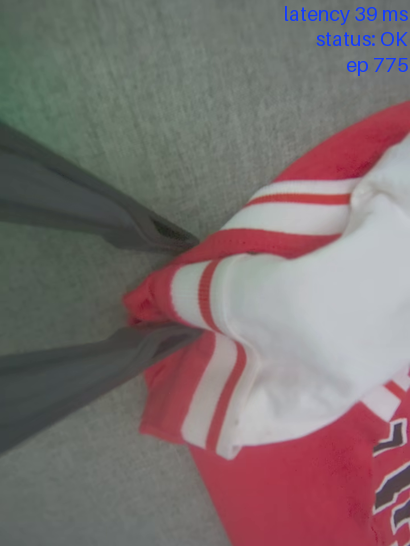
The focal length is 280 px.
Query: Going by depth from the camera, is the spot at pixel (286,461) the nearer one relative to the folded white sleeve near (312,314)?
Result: No
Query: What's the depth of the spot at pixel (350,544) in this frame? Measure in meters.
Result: 0.127 m
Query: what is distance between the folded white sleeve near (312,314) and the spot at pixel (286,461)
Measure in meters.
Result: 0.088 m
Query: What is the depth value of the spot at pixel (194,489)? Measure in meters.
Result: 0.112 m
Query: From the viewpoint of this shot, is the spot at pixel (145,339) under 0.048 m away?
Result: No
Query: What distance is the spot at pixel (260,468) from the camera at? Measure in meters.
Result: 0.114 m
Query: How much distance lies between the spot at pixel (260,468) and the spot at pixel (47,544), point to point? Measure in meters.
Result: 0.100 m
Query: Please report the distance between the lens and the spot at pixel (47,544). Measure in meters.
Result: 0.107 m
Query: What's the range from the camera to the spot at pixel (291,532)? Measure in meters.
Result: 0.123 m
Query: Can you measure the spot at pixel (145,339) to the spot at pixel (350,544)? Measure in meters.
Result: 0.166 m
